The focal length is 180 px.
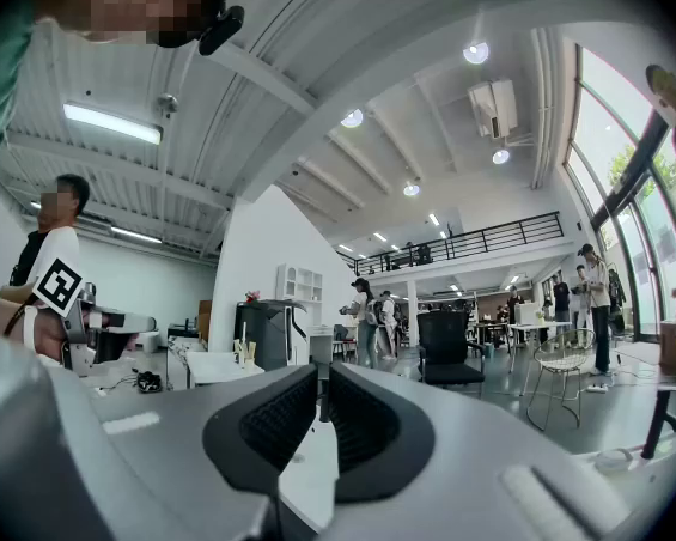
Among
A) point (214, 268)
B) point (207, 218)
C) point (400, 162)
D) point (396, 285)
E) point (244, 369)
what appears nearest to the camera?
point (244, 369)

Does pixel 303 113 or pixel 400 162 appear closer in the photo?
pixel 303 113

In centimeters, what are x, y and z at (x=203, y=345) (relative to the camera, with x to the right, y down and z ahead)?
(-152.4, 85.9, 167.5)

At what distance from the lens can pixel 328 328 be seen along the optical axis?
3.263 metres

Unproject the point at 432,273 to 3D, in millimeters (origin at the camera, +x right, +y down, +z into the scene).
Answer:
(2893, 83, 5249)

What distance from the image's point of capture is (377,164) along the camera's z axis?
5.544 m

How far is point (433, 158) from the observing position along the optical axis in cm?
490.9

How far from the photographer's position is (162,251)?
323.5 cm

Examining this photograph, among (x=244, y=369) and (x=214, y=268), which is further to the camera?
(x=214, y=268)

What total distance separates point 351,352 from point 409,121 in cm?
609.5

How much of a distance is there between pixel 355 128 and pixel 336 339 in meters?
5.492

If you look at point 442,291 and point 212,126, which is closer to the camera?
point 212,126

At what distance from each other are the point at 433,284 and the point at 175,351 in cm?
712.7

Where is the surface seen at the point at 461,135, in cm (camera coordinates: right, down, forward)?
(347.0, -372.8, 386.6)

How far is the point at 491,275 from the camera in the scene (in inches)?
194.07

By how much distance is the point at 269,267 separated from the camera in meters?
3.064

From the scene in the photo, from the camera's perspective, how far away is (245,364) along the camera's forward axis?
43.19 inches

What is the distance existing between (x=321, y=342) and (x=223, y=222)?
276.8 cm

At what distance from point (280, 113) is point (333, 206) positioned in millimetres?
6304

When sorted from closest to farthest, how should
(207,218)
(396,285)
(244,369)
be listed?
(244,369) → (207,218) → (396,285)

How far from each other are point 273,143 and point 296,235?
230.7 centimetres

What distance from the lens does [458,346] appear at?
1474 mm

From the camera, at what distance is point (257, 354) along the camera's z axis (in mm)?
1521
